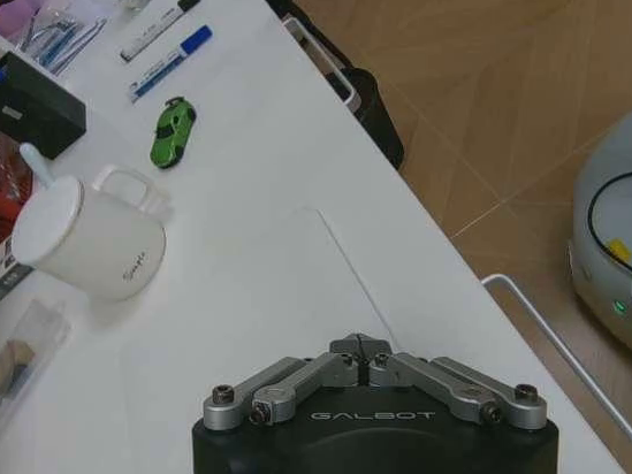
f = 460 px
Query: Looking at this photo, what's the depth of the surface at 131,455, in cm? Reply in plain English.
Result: Estimated at 34.4 cm.
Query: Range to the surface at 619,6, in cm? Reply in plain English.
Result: That's 117.0 cm.
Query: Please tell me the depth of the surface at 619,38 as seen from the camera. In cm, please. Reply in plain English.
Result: Roughly 111.9 cm from the viewpoint.
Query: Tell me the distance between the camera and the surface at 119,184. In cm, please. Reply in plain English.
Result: That's 50.6 cm.
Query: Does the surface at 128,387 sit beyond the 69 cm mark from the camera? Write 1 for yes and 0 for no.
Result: 0
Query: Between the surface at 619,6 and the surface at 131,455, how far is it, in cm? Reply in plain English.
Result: Around 148.6 cm.
